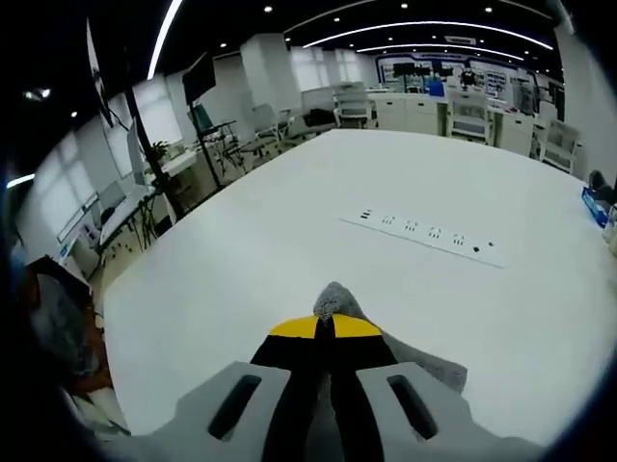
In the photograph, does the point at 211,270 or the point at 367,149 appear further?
the point at 367,149

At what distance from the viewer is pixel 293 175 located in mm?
576

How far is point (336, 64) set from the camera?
4.700m

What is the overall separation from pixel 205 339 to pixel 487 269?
40.5 cm

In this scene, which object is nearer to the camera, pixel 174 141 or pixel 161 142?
pixel 161 142

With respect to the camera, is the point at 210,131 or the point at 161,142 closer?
the point at 210,131

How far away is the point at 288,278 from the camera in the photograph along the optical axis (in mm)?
286

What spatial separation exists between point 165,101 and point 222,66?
1566 mm

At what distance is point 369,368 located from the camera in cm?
6.4

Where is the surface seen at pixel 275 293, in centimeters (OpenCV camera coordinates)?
(-6.1, 9.3, 26.9)

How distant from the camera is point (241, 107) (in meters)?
3.999

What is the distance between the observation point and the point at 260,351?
74 millimetres

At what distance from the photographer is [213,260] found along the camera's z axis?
1.150ft

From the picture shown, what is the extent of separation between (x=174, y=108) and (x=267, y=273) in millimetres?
4795

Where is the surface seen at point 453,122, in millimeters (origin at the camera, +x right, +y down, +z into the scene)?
(1520, -1176, 1717)

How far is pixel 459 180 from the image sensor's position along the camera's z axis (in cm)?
39.1

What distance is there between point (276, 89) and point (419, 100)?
10.060 ft
